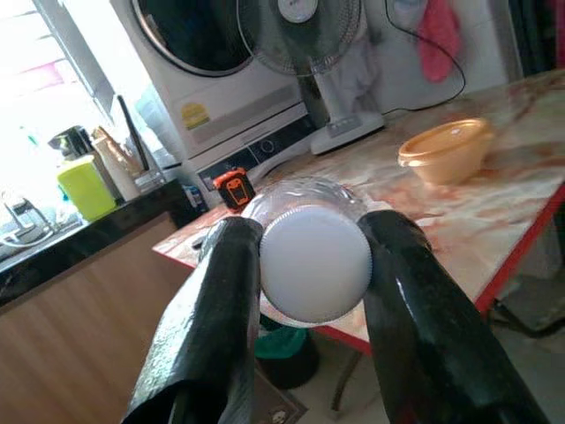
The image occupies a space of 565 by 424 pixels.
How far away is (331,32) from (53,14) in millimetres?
1185

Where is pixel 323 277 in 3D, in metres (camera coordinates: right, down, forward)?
(0.009, 0.016, 0.088)

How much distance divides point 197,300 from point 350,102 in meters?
1.157

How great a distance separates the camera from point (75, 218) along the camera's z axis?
4.299 feet

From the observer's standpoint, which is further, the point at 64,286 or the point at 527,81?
the point at 64,286

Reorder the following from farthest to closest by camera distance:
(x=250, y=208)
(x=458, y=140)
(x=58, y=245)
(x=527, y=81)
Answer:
1. (x=58, y=245)
2. (x=527, y=81)
3. (x=458, y=140)
4. (x=250, y=208)

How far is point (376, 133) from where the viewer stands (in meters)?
1.073

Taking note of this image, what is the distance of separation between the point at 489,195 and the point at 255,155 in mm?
916

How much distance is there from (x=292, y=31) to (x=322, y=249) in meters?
0.985

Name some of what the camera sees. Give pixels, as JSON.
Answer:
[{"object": "washing machine", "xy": [216, 84]}, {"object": "small water bottle", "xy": [311, 256]}]

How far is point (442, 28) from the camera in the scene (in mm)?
985

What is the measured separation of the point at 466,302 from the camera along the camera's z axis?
66 millimetres

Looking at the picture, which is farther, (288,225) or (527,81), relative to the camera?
(527,81)

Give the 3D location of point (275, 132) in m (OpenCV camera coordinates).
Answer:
(-0.037, -0.290, 1.311)

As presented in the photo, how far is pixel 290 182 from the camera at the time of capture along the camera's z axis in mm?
143

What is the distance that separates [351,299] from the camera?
8.8cm

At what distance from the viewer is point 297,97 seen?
1347 millimetres

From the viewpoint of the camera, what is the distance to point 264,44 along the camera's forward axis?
3.104 ft
